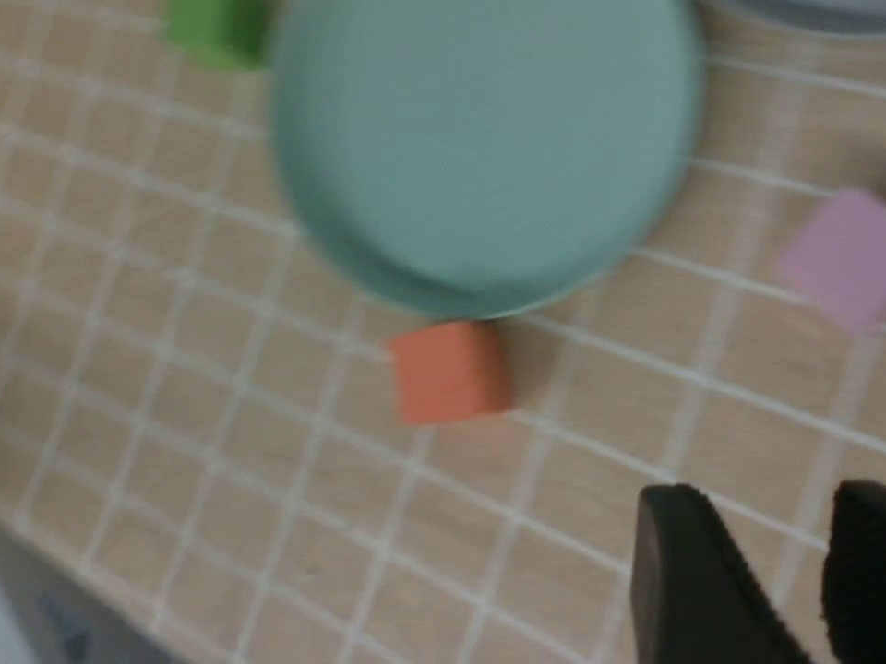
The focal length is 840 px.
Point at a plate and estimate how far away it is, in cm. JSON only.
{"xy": [486, 118], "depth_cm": 35.8}
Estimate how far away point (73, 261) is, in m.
0.446
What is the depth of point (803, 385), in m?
0.302
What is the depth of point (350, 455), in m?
0.372
